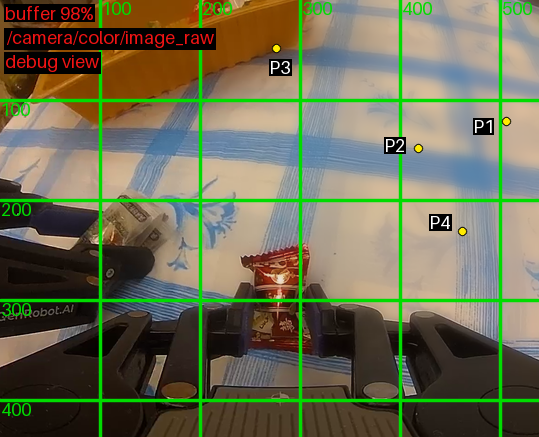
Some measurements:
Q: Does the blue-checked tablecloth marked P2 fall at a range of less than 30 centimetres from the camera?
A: Yes.
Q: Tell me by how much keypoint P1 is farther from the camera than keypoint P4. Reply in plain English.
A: Measured from the camera, keypoint P1 sits behind keypoint P4 by 3.8 centimetres.
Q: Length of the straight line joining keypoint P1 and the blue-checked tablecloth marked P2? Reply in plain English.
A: distance from keypoint P1 to the blue-checked tablecloth marked P2 is roughly 8.9 centimetres
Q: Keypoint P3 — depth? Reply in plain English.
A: The camera is separated from keypoint P3 by 29.7 centimetres.
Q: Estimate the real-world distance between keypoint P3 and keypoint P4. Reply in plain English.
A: Measured point to point, keypoint P3 and keypoint P4 are 23.2 centimetres apart.
